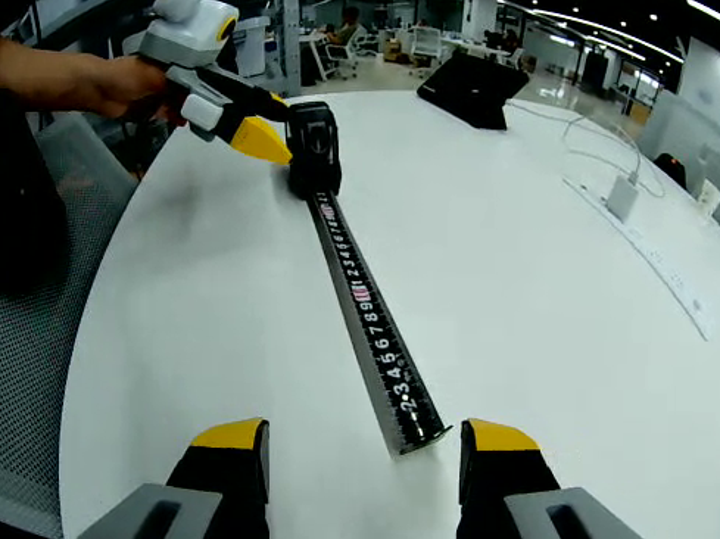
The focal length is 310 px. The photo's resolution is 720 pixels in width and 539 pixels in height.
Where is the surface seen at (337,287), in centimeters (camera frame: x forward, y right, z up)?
(21.4, -1.5, -1.3)

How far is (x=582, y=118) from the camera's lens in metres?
0.695

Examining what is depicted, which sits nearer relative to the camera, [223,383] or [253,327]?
[223,383]

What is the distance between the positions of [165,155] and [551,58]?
604.8cm

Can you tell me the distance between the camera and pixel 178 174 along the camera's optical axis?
355 millimetres

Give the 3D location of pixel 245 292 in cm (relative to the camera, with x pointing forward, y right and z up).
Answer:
(21.3, -8.2, -1.6)

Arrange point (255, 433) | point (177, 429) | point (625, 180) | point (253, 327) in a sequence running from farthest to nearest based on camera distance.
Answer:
point (625, 180) > point (253, 327) > point (177, 429) > point (255, 433)

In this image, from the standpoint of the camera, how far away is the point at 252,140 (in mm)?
198

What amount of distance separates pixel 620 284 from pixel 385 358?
247mm

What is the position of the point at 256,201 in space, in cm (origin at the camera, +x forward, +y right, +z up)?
(29.7, -10.4, 6.9)

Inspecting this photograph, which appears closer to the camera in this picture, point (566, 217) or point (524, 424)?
point (524, 424)

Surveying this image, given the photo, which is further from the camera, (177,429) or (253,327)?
(253,327)

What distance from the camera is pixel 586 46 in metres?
3.199

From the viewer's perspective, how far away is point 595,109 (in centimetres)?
326.1

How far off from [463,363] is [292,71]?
1.107 metres

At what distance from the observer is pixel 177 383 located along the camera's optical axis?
0.525ft

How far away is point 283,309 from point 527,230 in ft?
0.770

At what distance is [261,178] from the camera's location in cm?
33.1

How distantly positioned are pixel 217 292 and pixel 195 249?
6.1cm

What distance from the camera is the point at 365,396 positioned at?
0.163m

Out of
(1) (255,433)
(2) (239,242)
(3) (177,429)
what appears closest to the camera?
(1) (255,433)

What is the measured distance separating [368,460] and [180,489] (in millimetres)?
105

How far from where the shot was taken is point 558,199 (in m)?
0.321
